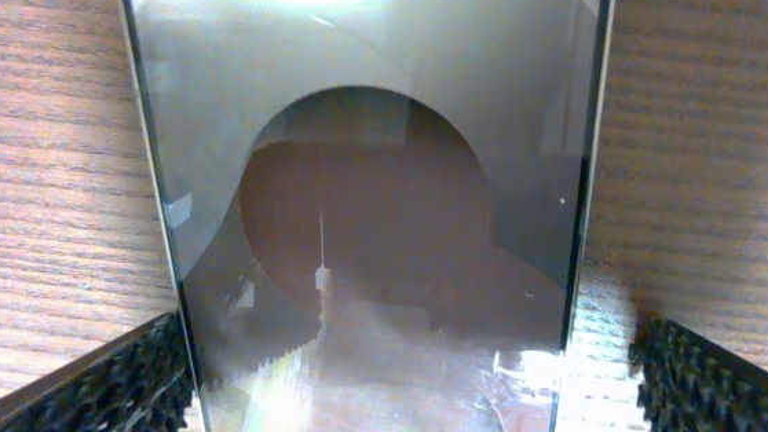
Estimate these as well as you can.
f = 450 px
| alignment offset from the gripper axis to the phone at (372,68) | left: 0.01 m / up: 0.06 m |
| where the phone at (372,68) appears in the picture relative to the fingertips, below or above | above |
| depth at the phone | 0.07 m |
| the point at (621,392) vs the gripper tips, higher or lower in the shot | lower |
